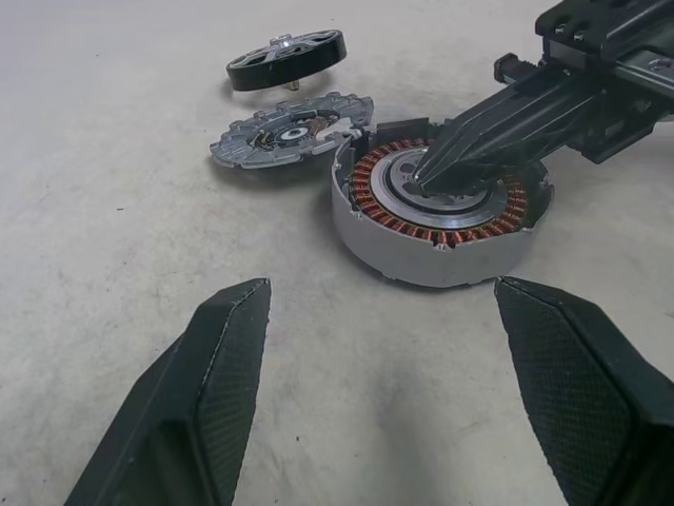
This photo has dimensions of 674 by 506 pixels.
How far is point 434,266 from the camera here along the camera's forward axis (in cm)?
14.8

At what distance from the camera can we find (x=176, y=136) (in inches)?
9.17

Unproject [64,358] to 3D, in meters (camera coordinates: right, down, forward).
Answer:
(-0.093, 0.035, 0.139)

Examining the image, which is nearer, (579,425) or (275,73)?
(579,425)

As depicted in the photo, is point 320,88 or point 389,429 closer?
point 389,429

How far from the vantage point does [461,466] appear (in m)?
0.120

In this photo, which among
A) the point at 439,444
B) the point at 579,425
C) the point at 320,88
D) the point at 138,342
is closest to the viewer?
the point at 579,425

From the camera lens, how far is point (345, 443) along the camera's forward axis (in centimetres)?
12.4

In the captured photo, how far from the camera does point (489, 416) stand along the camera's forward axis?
129 millimetres

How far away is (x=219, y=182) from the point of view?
20.4cm

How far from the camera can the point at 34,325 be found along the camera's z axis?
0.148 metres

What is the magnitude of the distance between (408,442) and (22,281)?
15.6 centimetres

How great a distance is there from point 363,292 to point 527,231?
63 millimetres

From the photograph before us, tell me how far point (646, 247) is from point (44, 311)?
0.246 meters

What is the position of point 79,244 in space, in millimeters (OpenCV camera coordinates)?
(-110, -5, 176)

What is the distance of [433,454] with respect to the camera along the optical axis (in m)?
0.122

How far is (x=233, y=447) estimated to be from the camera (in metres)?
0.073

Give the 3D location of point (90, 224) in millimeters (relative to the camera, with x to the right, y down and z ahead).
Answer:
(-111, -14, 184)

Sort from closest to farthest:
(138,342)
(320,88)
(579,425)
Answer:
(579,425) < (138,342) < (320,88)

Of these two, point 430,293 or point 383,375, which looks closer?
point 383,375

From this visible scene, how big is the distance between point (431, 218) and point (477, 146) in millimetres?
32

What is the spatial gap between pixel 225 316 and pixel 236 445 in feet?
0.076
